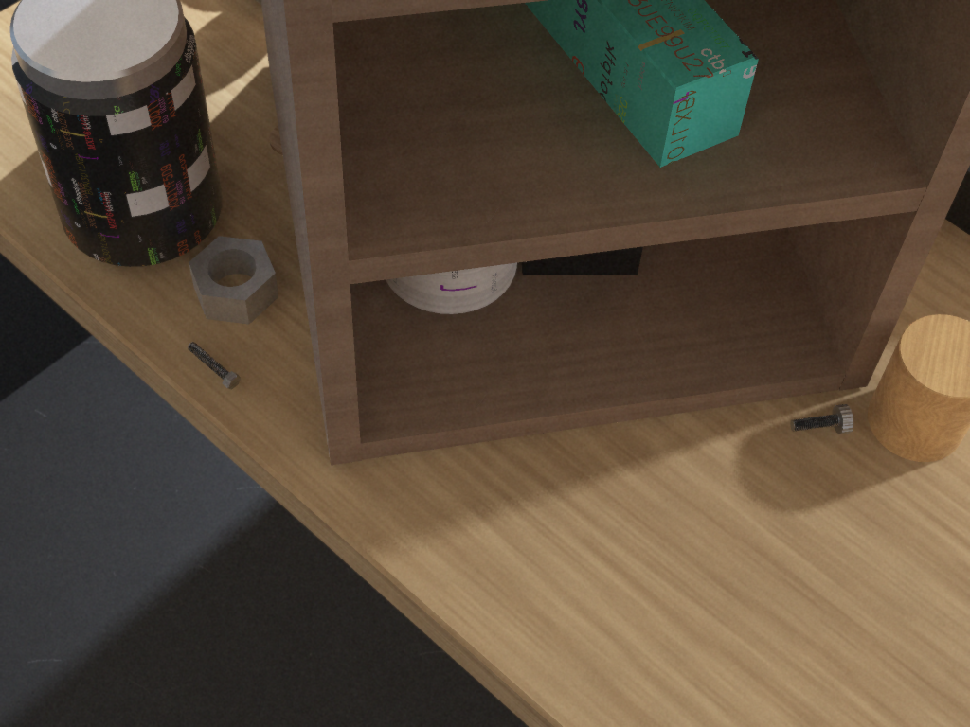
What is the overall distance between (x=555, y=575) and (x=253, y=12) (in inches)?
15.99

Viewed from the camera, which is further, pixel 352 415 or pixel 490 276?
pixel 490 276

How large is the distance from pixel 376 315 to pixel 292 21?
0.273 meters

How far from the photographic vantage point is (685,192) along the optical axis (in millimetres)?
584

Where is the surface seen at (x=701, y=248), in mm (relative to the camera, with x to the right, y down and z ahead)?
(112, -60, 745)

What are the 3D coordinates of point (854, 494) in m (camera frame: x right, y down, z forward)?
(0.177, 0.063, 0.684)

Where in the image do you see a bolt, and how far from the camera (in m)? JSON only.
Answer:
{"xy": [215, 366], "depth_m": 0.705}

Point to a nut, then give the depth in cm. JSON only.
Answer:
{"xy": [233, 262], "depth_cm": 73.8}

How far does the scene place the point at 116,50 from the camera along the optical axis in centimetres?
64.4

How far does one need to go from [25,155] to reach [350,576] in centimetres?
70.9

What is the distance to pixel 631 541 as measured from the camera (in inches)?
26.18

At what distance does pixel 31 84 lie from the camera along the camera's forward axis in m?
0.653

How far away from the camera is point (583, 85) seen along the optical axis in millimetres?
617

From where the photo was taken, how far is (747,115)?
610mm

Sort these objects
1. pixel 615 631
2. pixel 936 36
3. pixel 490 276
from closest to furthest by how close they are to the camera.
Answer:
pixel 936 36
pixel 615 631
pixel 490 276

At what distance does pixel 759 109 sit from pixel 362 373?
22.4 centimetres

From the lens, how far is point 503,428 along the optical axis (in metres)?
0.683

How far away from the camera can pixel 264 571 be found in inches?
55.34

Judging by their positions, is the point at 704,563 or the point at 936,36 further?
the point at 704,563
